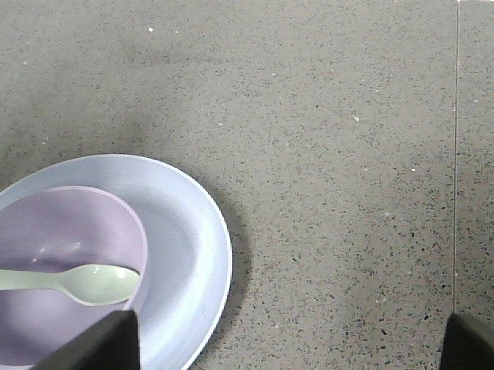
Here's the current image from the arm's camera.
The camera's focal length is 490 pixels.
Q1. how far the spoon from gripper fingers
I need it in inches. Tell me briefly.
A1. Estimated at 11.3 inches.

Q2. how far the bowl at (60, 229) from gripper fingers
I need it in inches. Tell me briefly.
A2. Estimated at 13.2 inches.

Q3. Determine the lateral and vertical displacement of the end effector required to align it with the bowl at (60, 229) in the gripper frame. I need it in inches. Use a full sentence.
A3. It's 7.3 inches left and 2.9 inches down in the gripper's frame.

